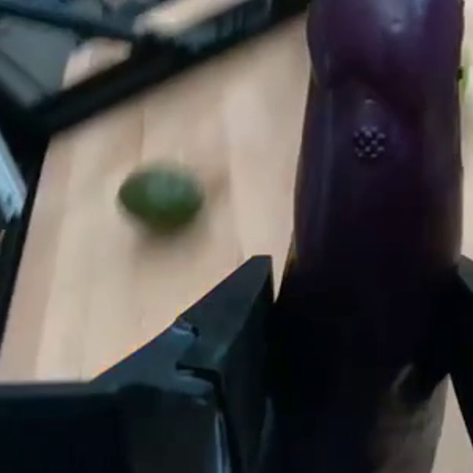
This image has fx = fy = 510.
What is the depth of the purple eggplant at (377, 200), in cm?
8.4
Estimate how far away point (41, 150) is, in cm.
60.7
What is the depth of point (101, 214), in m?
0.484
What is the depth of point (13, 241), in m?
0.509
